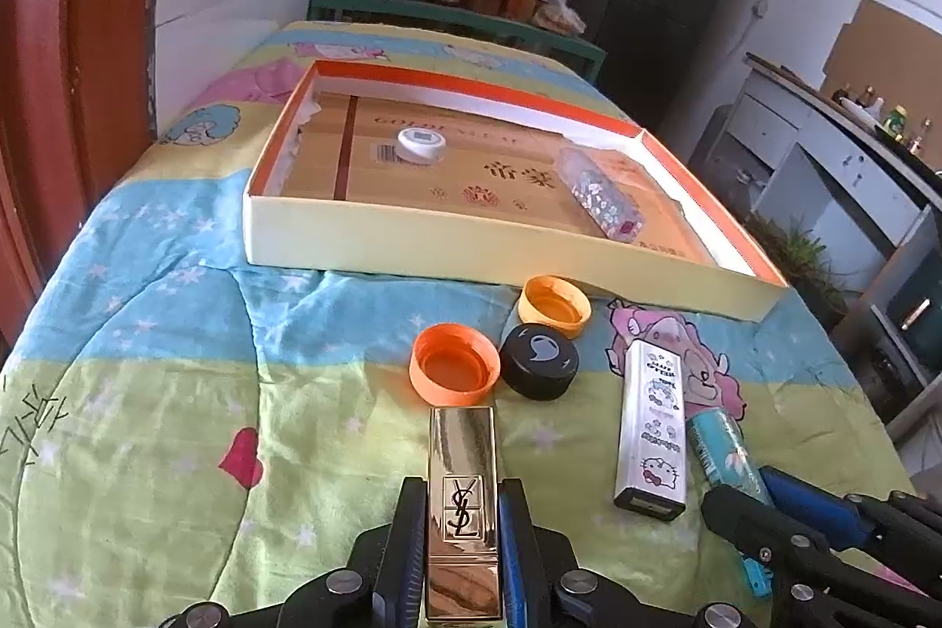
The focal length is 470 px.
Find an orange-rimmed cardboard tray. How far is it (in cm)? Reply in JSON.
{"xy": [342, 168], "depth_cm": 23.6}
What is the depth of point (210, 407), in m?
0.131
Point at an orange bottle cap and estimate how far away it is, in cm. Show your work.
Pixel: (551, 301)
Edge pixels: (521, 293), (590, 316)
Apparent span = sqrt((590 - 521)^2 + (316 - 293)^2) = 73 px
True span ≈ 3.2 cm
Distance = focal length * true span / apparent span = 470 * 3.2 / 73 = 20.6 cm
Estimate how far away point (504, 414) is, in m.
0.162
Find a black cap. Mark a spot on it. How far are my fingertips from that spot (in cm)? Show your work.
Where the fingertips would meet: pixel (464, 492), depth ≈ 13.1 cm
Black cap: pixel (539, 362), depth ≈ 16.7 cm
Ahead = object depth - fingertip depth = 16.7 - 13.1 = 3.6 cm
Right of the fingertips ≈ 2.7 cm
Down from the fingertips ≈ -3.8 cm
Straight-line distance = sqrt(ahead^2 + right^2 + down^2) = sqrt(3.6^2 + 2.7^2 + (-3.8)^2) = 5.9 cm
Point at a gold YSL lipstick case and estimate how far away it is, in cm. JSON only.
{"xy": [464, 546], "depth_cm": 10.6}
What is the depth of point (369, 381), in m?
0.153
